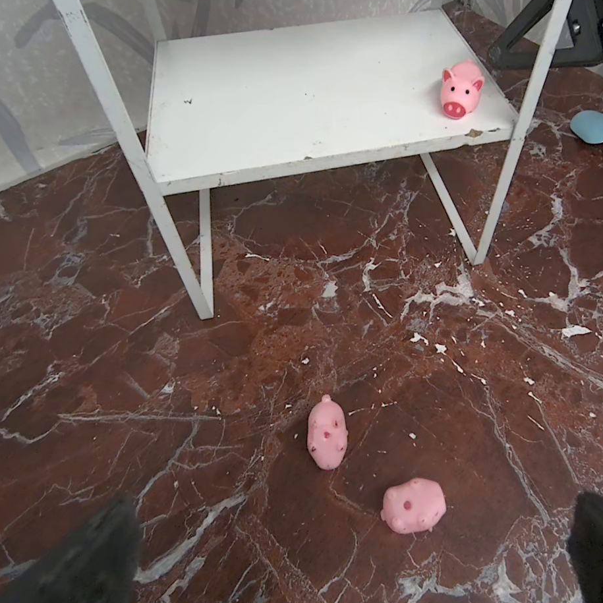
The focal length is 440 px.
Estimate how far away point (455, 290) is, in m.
0.459
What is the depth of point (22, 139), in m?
0.570
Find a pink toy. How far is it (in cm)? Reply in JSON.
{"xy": [412, 512], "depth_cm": 31.5}
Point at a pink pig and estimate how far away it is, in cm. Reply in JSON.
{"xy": [328, 432], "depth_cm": 34.3}
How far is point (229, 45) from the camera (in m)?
0.426
